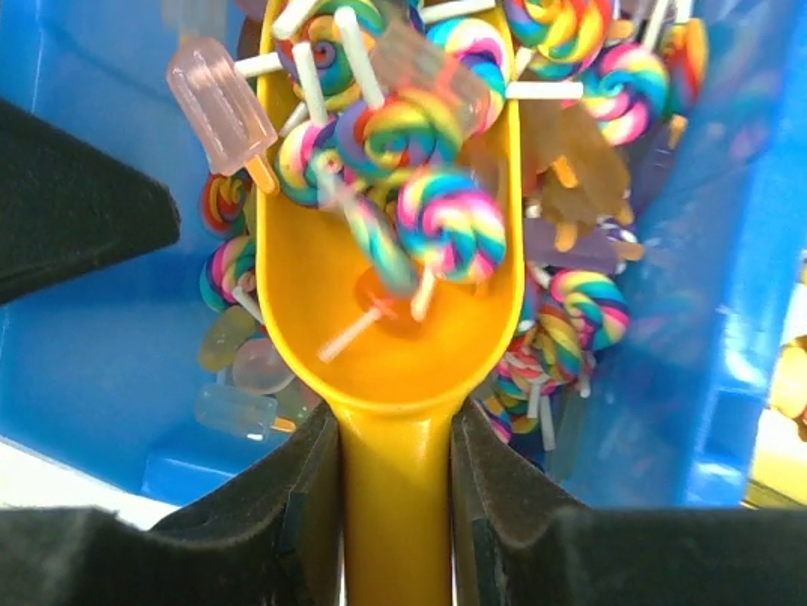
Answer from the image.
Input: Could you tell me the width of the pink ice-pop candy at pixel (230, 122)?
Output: Approx. 1.4 cm.
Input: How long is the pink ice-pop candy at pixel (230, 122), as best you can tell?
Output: Approx. 3.5 cm.
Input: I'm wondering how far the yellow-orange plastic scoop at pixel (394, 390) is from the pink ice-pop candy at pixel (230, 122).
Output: Approx. 6.6 cm.
